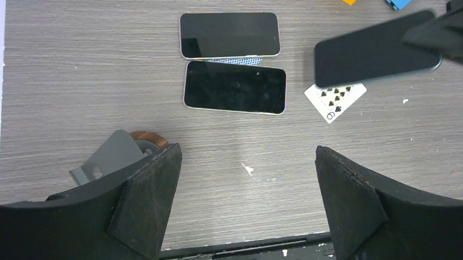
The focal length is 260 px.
Should I advise someone starting from the card at 331,99 to search to the left in the image for the phone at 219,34?
=> yes
If a vertical line swept across the image from right to left, which would it hit last: the phone or the card at 331,99?
=> the phone
